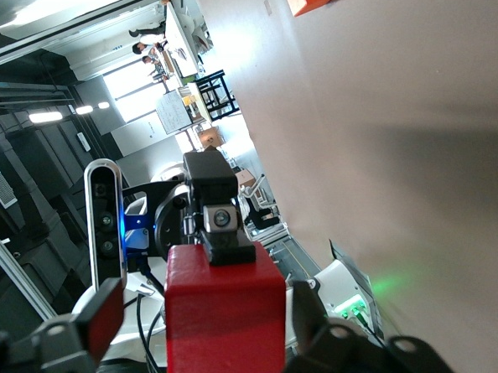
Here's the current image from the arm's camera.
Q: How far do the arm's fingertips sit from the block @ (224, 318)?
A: ~27 millimeters
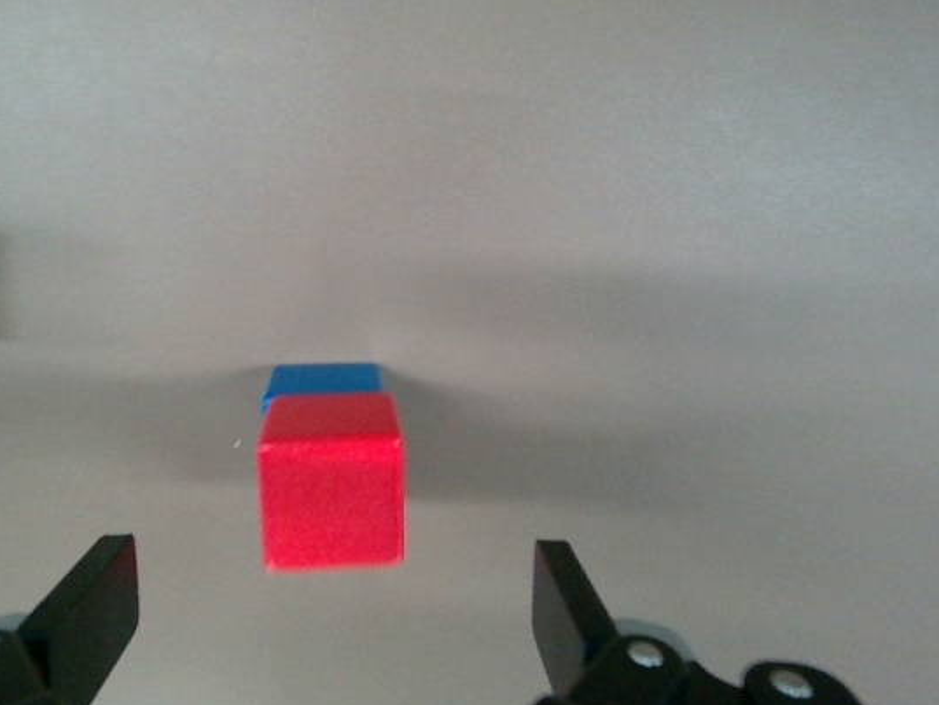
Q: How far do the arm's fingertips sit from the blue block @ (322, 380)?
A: ~137 millimeters
